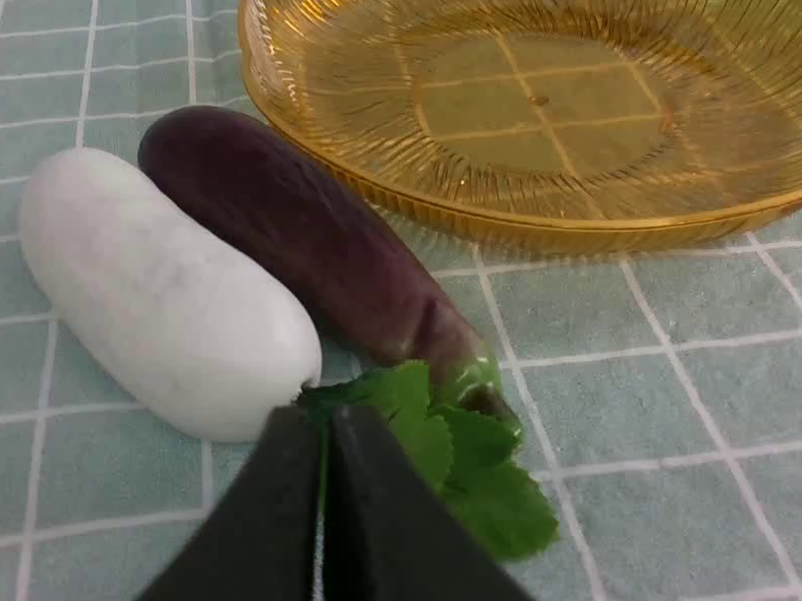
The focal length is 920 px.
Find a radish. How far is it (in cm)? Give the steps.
Position in the image: (188, 322)
Edges: (103, 366), (210, 233)
Size in pixels = √((210 - 103)² + (366 - 233)²) = 171 px
Actual size ≈ 4.6 cm
Depth = focal length · actual size / size in pixels = 920 · 4.6 / 171 = 24.7 cm
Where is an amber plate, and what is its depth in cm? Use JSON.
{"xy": [586, 73], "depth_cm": 39.9}
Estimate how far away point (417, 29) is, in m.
0.426
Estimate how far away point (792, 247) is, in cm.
31.4
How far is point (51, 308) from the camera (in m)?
0.304
